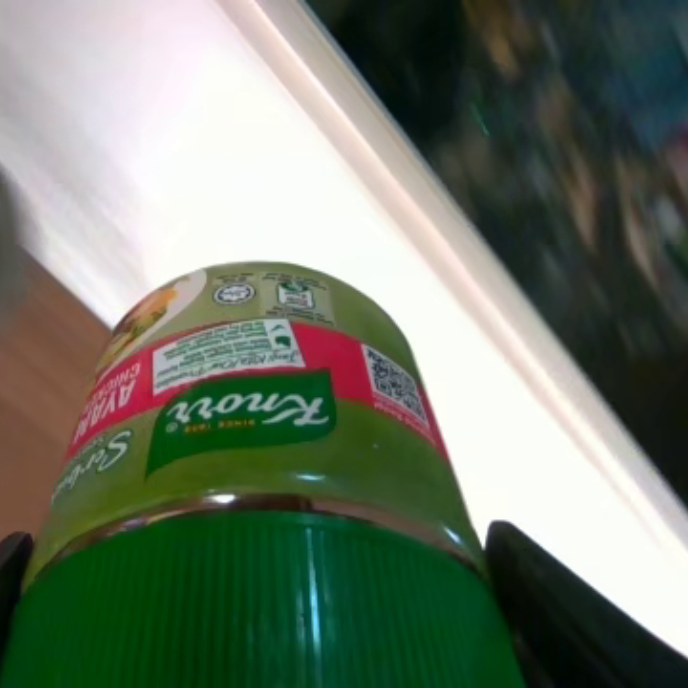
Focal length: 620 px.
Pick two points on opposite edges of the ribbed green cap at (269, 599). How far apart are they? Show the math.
True size: about 5.7 cm
Edges: (23, 599), (490, 599)
Size in pixels = 490 - 23 = 467 px
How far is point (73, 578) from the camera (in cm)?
7.2
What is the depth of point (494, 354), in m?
0.561
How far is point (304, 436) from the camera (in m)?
0.079
